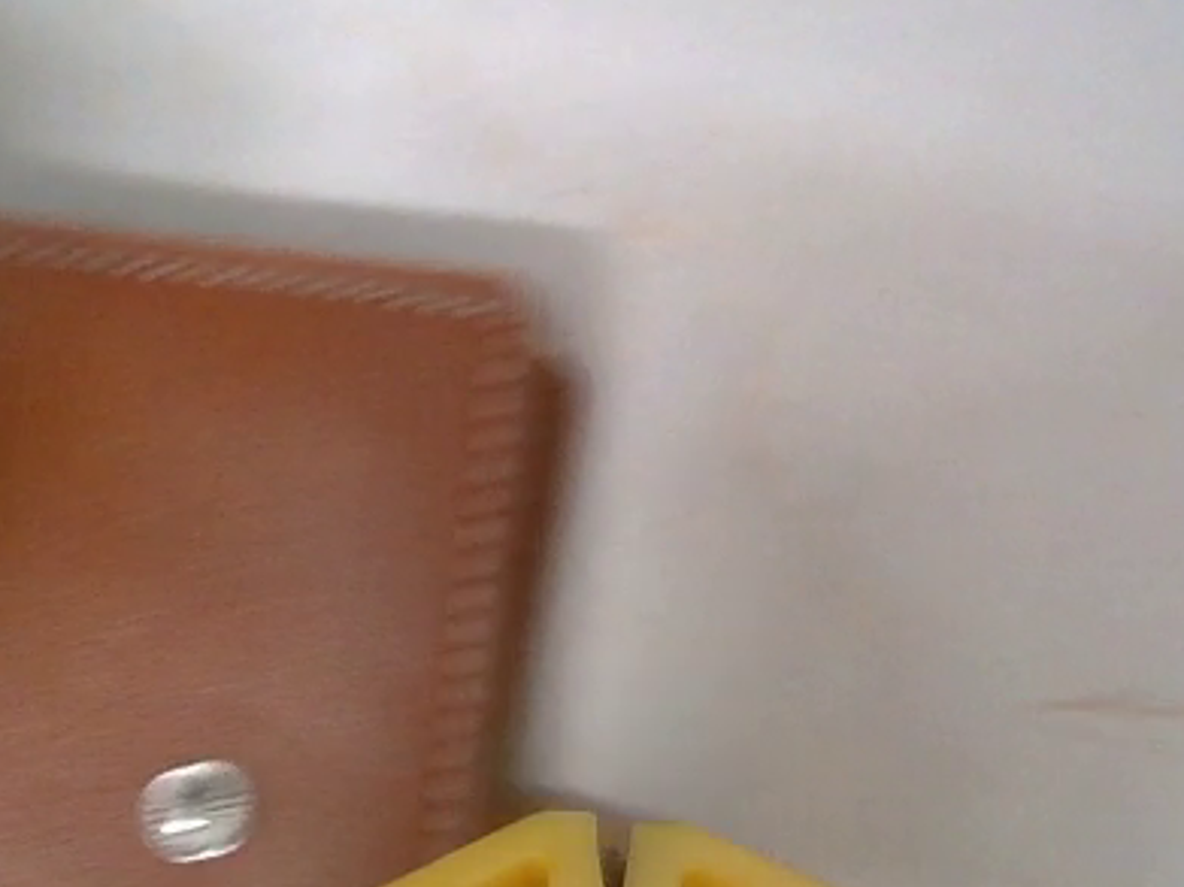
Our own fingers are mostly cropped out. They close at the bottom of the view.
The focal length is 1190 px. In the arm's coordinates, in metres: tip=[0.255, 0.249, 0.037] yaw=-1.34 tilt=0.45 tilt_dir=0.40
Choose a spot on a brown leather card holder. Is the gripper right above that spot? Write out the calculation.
Brown leather card holder: at (225, 519)
Going straight down, the gripper lands at: (641, 790)
Offset right in the image: about -0.037 m
Offset up in the image: about 0.027 m
Image right, in the arm's axes = (cos(yaw), sin(yaw)) = (cos(-1.34), sin(-1.34)) = (0.229, -0.973)
Image up, in the arm's axes = (-sin(yaw), cos(yaw)) = (0.973, 0.229)
Move = offset right * image right + offset up * image up = -0.037 * (0.229, -0.973) + 0.027 * (0.973, 0.229) = (0.018, 0.042) m
New position = tip + move = (0.255, 0.249) + (0.018, 0.042) = (0.273, 0.291) m
Distance to move = sqrt(0.018^2 + 0.042^2) = 0.046 m
Lined up (within 0.02 m)? 0.046 >= 0.02, so no
